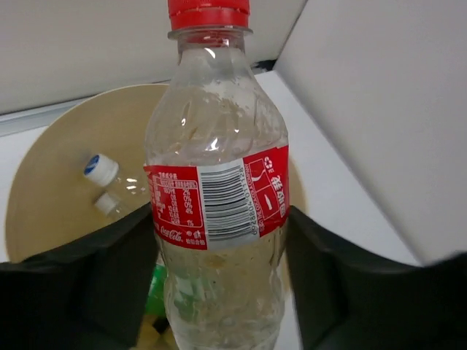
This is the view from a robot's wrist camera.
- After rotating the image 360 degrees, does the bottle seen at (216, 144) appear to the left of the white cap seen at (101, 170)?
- No.
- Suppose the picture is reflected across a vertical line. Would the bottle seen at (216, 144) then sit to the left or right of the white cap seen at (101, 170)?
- Left.
